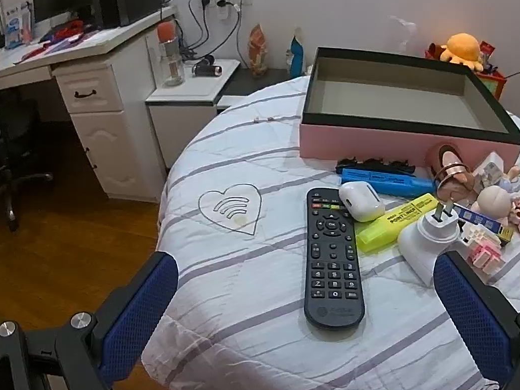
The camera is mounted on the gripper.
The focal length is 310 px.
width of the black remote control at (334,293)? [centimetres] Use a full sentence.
The span of the black remote control at (334,293) from edge to edge is 4.1 cm.
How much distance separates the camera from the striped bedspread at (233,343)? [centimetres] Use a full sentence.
In this image, the depth of the striped bedspread at (233,343) is roughly 20.1 cm.
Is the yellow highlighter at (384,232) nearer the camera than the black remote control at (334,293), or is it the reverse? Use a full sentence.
In the depth comparison of the yellow highlighter at (384,232) and the black remote control at (334,293), the closer one is the black remote control.
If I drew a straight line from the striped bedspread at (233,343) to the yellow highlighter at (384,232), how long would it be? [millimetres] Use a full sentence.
The direct distance between the striped bedspread at (233,343) and the yellow highlighter at (384,232) works out to 158 mm.
